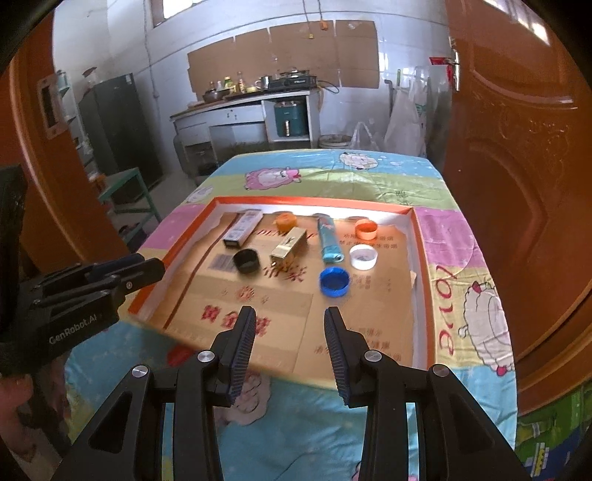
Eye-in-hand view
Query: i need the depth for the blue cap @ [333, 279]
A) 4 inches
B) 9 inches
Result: B
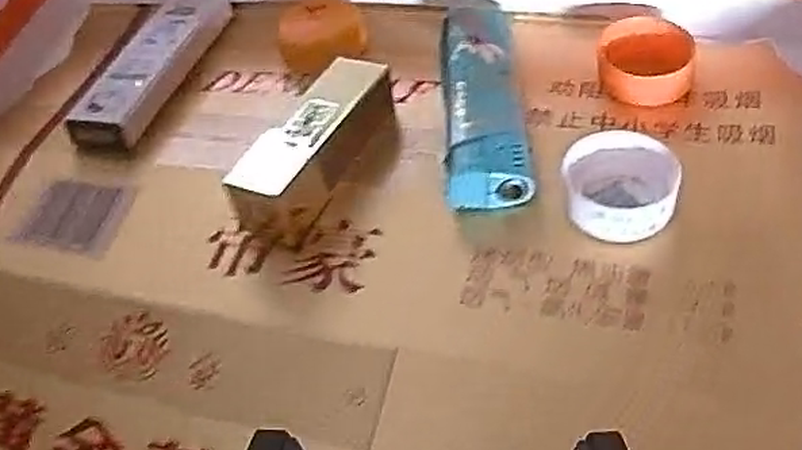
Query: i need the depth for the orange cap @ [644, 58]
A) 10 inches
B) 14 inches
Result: A
